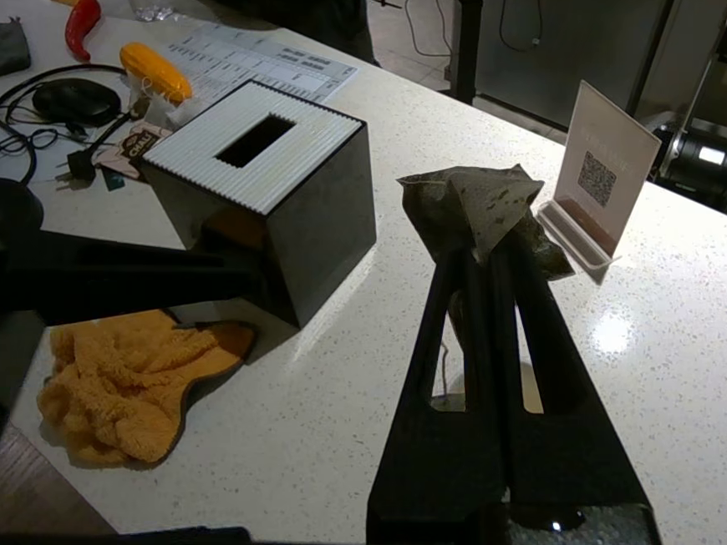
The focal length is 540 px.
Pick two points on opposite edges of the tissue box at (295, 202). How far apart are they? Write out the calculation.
Real span ≈ 19.4 cm
Edges: (196, 116), (360, 258)
Span in the image = √((360 - 196)² + (258 - 116)²) = 217 px
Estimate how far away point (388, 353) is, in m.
0.489
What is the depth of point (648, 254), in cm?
56.2
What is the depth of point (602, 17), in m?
1.705
